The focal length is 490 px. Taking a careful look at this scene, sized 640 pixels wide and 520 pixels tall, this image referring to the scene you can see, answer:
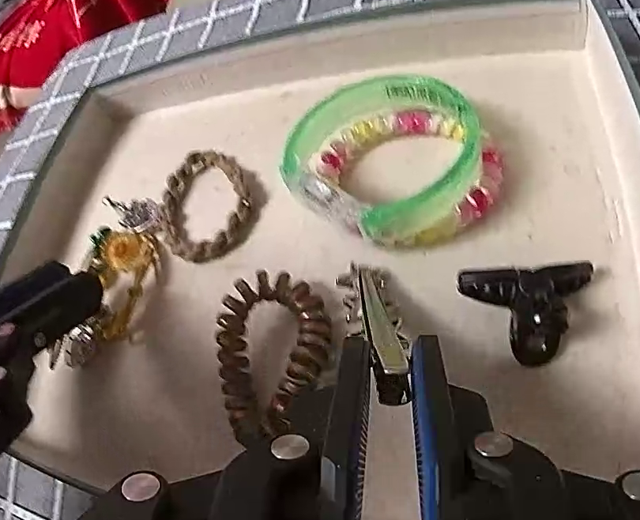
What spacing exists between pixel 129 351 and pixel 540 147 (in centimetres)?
18.8

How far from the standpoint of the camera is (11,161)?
0.34 meters

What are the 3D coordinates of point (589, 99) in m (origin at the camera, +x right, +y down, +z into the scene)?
(0.113, -0.067, 0.175)

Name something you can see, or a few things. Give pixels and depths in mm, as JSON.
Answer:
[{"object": "metal clip", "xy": [380, 324], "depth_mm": 139}]

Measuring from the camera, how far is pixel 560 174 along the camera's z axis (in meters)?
0.16

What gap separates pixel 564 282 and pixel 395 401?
2.46 inches

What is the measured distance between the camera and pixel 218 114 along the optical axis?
9.94 inches

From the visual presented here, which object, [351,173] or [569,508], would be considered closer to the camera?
[569,508]

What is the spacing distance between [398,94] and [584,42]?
94 millimetres

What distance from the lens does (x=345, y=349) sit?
0.12 meters

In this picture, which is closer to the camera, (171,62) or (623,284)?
(623,284)

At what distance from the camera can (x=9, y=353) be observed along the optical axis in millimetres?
135

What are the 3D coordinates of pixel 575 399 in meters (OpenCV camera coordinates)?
(0.075, 0.043, 0.127)

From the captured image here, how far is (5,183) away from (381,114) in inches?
11.91

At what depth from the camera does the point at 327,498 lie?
0.07 m

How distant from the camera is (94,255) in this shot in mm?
215

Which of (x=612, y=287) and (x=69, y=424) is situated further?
(x=69, y=424)

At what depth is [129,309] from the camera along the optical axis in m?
0.20
